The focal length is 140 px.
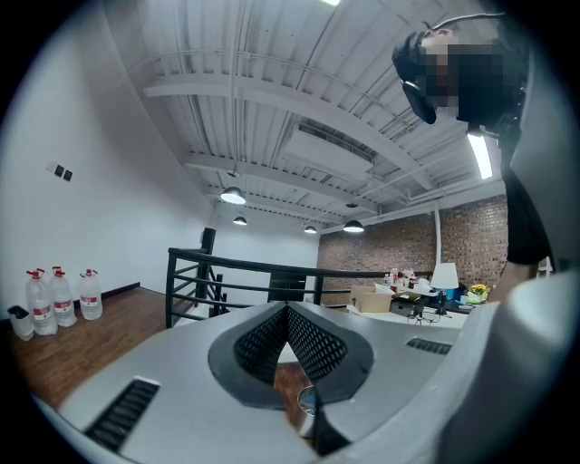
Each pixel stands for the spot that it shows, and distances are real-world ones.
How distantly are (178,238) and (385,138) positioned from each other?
4.70 metres

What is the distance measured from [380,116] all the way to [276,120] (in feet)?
4.86

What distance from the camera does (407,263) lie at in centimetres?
280.4

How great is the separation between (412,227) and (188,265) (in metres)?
6.04

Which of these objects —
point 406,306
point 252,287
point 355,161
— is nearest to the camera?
point 406,306

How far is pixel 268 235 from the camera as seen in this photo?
6.04m

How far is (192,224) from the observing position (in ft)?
11.87

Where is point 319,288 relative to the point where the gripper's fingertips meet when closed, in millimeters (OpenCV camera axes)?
(294, 528, 1178)

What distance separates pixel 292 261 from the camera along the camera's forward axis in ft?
20.36

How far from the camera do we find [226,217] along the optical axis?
558.4cm

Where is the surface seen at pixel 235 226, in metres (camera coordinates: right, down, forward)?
(-2.310, -0.187, 5.648)

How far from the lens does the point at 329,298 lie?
5130mm

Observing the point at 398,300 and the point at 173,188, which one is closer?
the point at 398,300

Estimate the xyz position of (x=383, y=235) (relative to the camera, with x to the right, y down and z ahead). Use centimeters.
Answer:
(283.7, 14.2, 363.5)

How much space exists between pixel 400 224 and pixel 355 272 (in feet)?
9.67

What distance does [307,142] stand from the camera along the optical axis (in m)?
1.74

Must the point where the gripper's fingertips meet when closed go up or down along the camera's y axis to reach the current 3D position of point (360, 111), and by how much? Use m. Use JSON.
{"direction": "up", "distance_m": 1.645}

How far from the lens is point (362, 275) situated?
4.752ft

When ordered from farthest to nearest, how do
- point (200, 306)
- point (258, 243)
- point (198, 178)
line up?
1. point (258, 243)
2. point (198, 178)
3. point (200, 306)

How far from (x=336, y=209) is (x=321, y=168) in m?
2.95

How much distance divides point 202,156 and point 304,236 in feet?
16.97

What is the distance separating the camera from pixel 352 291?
959mm

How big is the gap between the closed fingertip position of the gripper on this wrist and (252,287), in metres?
1.18

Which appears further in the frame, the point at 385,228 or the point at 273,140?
the point at 385,228

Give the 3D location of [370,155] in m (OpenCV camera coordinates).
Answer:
(1.381, -1.281, 1.967)

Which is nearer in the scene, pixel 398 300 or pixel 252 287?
pixel 398 300

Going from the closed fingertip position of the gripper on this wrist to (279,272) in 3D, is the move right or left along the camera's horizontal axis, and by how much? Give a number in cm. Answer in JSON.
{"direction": "left", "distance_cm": 9.5}
